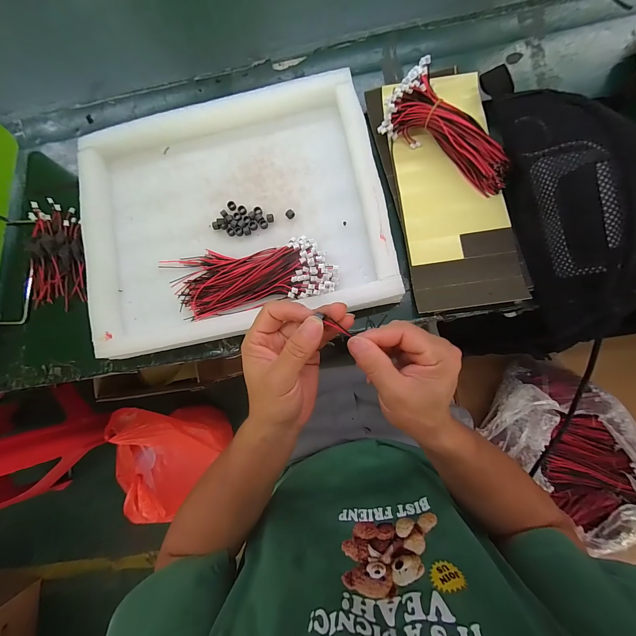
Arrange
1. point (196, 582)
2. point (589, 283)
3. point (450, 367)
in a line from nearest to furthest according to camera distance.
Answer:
point (450, 367)
point (196, 582)
point (589, 283)

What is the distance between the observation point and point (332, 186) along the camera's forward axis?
1.188 ft

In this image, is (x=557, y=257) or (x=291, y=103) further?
(x=291, y=103)

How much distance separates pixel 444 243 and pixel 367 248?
0.093 m

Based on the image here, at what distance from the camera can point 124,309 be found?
356 mm

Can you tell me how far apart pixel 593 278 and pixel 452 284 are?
0.130 m

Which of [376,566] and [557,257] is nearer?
[376,566]

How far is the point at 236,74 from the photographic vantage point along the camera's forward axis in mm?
413

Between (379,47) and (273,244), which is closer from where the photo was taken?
(273,244)

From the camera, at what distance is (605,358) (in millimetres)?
910

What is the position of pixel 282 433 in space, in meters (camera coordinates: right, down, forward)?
(-0.031, 0.101, 0.257)

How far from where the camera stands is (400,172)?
365 mm

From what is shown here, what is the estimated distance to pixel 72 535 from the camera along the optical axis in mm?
1159

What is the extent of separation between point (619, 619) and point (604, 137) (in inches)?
14.94

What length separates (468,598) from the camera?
20.9cm

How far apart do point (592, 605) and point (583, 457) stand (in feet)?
1.444

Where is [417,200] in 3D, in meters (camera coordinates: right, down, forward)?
(0.121, -0.143, 0.359)

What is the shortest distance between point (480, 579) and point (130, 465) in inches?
40.39

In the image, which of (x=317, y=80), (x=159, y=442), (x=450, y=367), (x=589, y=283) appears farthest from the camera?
(x=159, y=442)

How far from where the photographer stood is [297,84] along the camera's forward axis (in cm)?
36.2

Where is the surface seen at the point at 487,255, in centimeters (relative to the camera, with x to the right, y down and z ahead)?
(19.8, -7.2, 34.3)

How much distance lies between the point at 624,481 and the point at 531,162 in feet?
1.856

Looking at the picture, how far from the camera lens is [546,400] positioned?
48.6 cm
